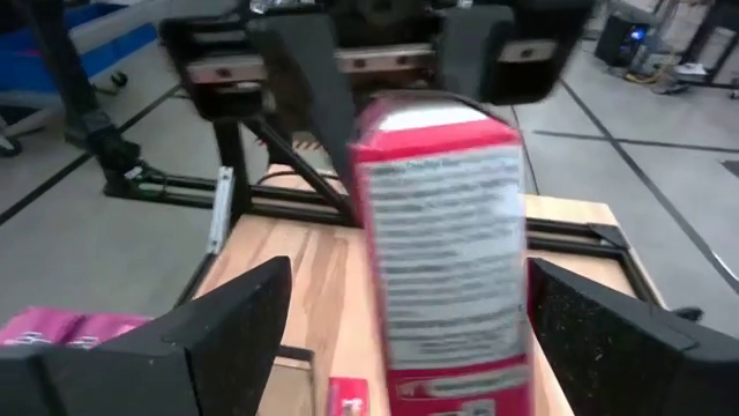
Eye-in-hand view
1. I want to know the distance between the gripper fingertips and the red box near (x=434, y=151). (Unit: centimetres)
4.1 cm from the fingertips.
